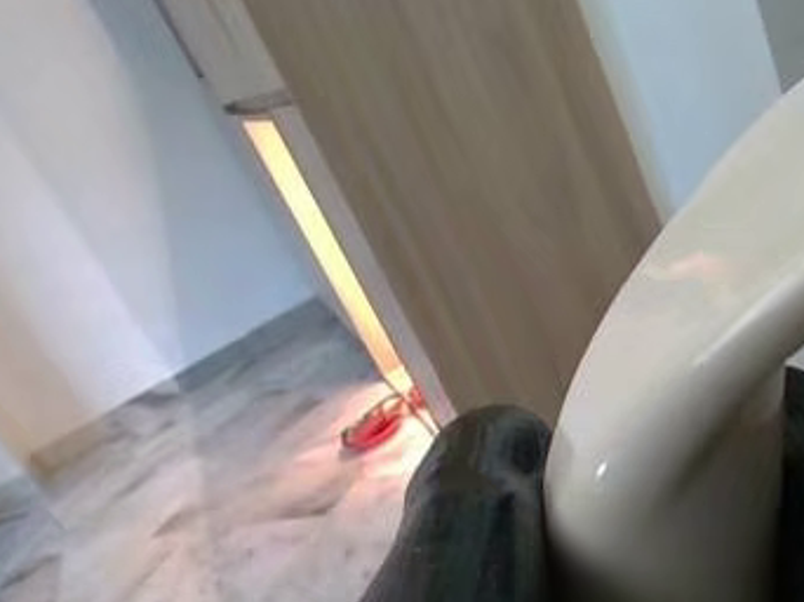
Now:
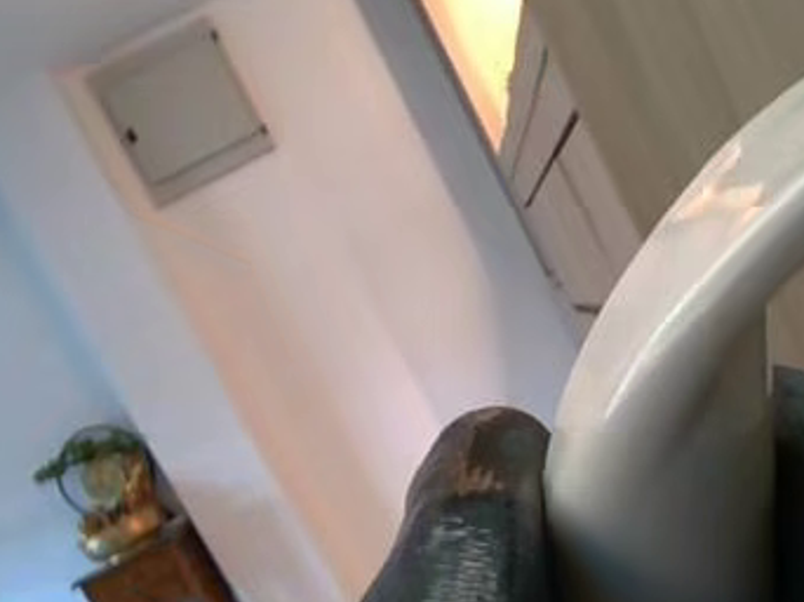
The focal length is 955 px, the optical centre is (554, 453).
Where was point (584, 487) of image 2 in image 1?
moved
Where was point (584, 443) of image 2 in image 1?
moved
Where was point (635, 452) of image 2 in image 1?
moved
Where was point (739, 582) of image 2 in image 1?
on the gripper
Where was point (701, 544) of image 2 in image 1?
on the gripper
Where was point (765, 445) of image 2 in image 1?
on the gripper
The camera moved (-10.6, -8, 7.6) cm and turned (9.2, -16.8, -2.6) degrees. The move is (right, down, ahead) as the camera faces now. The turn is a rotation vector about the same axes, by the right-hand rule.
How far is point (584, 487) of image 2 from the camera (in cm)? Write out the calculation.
Same point in image 1: it moved, so can't triangulate
Depth by eye ~ 7.3 cm
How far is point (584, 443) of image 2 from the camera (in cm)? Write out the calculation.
Same point in image 1: it moved, so can't triangulate
Depth by eye ~ 7.3 cm
